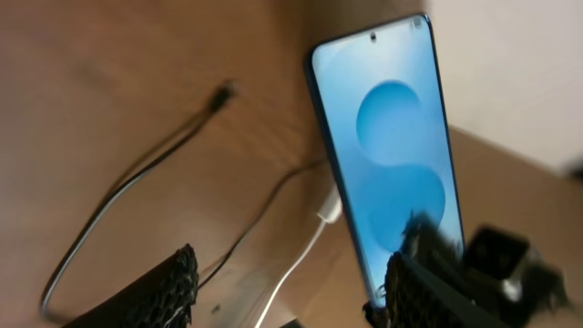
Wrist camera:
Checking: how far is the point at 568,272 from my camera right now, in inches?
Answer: 27.9 inches
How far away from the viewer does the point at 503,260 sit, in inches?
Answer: 8.6 inches
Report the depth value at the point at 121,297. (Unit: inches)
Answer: 2.6 inches
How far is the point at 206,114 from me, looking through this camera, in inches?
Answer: 10.2 inches
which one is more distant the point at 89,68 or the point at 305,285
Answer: The point at 305,285
